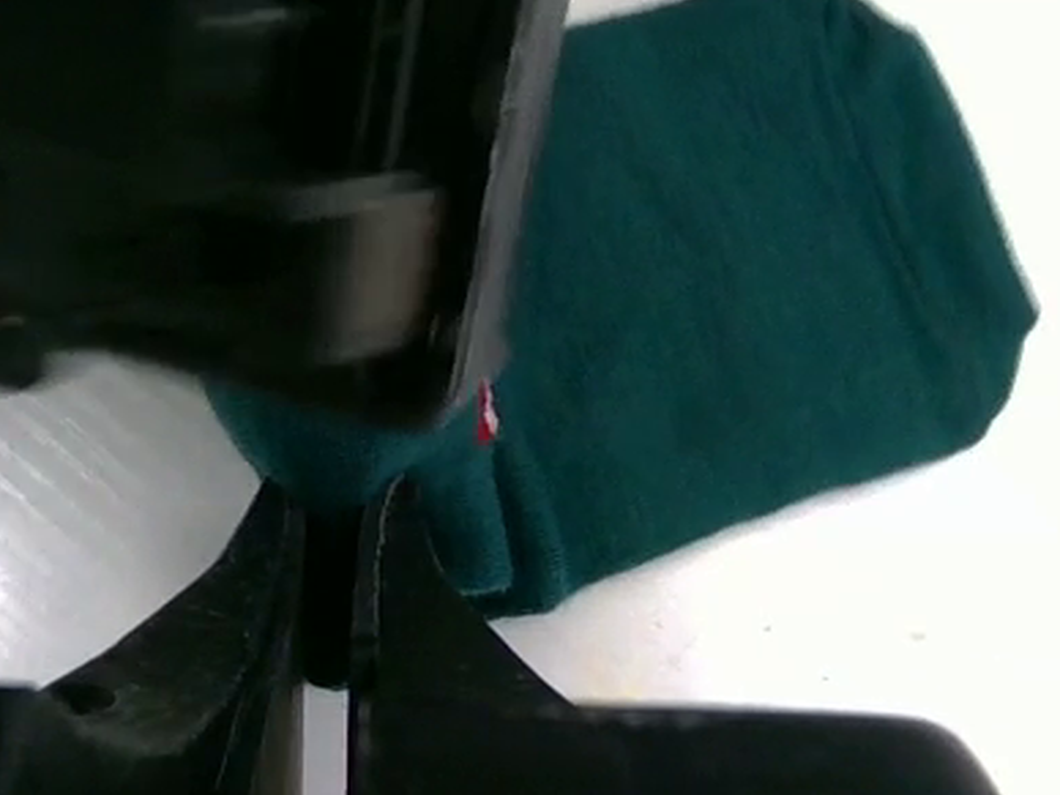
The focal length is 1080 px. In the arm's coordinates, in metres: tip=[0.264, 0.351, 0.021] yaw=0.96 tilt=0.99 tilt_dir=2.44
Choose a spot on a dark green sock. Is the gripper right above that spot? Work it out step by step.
Dark green sock: at (774, 312)
Spot straight below the gripper: (333, 500)
Offset right in the image: about 0.071 m
Offset up in the image: about 0.030 m
Image right, in the arm's axes = (cos(yaw), sin(yaw)) = (cos(0.96), sin(0.96)) = (0.574, 0.819)
Image up, in the arm's axes = (-sin(yaw), cos(yaw)) = (-0.819, 0.574)
Move = offset right * image right + offset up * image up = 0.071 * (0.574, 0.819) + 0.030 * (-0.819, 0.574) = (0.016, 0.075) m
Goal = tip + move = (0.264, 0.351) + (0.016, 0.075) = (0.280, 0.426) m
Distance to move = sqrt(0.016^2 + 0.075^2) = 0.077 m
Lined up (within 0.02 m)? 0.077 >= 0.02, so no
